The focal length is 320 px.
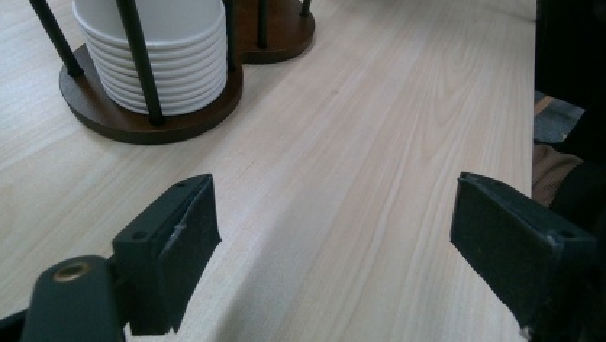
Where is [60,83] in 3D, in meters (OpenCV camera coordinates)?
(-0.141, -0.051, 0.182)

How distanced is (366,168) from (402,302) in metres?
0.080

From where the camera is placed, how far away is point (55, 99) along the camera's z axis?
18.8 centimetres

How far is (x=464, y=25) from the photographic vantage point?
1.115 feet

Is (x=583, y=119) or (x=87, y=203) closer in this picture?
(x=87, y=203)

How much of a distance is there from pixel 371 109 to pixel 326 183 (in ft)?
0.258

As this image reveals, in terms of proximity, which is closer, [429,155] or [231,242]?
[231,242]

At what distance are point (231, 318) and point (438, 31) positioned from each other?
32.6 cm

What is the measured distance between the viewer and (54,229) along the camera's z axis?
0.144m

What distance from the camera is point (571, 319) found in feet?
0.209

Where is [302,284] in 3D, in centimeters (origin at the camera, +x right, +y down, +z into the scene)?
(0.0, 5.4, 14.8)

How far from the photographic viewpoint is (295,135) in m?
0.203

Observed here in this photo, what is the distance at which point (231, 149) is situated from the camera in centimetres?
18.8

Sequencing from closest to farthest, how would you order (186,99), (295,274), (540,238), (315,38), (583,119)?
(540,238) → (295,274) → (186,99) → (315,38) → (583,119)

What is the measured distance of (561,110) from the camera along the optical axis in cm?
142.1

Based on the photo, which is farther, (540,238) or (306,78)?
(306,78)

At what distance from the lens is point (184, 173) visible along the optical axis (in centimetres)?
17.3

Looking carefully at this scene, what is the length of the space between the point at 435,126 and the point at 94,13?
0.214m

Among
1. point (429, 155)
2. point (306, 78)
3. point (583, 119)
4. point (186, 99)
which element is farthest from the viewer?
point (583, 119)

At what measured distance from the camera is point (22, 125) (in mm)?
174

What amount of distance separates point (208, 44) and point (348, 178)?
10.8 cm

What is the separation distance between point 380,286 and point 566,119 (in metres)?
1.701

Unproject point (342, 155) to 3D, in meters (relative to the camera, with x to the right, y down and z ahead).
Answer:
(0.025, -0.010, 0.200)
